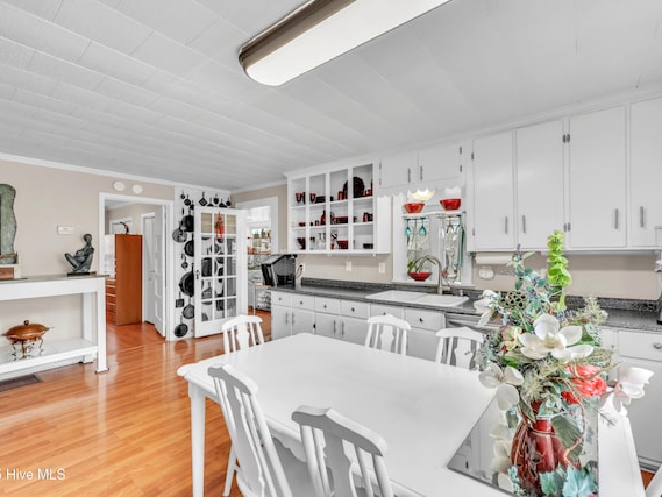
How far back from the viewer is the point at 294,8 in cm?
141

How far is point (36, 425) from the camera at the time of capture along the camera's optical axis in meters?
2.56

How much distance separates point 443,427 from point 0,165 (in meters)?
4.75

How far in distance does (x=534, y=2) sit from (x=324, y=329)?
9.71ft

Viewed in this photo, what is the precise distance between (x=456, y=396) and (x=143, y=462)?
2.00 metres

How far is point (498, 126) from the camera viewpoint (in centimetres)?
274

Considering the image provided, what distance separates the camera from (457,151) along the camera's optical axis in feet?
9.74

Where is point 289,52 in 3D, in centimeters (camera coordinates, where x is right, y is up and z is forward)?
(-19, 90, 154)

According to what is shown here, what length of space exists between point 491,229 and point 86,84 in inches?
121

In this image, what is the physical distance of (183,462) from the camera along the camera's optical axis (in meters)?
2.09

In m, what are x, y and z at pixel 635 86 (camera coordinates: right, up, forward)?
(1.96, 1.04, 2.13)

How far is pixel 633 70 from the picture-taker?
1938 mm

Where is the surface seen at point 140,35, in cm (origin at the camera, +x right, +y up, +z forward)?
(-92, 102, 160)

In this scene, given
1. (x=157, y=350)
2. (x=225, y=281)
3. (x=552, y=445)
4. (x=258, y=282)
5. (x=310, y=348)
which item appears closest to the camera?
(x=552, y=445)

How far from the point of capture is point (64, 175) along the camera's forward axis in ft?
12.8

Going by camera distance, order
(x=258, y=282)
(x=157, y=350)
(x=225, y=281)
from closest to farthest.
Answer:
(x=157, y=350), (x=225, y=281), (x=258, y=282)

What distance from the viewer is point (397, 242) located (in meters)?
3.61

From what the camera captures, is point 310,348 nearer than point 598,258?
Yes

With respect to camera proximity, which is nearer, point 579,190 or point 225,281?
point 579,190

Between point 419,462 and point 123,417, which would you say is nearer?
point 419,462

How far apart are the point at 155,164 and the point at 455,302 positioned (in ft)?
11.9

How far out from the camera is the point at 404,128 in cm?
285

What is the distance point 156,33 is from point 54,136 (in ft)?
7.09
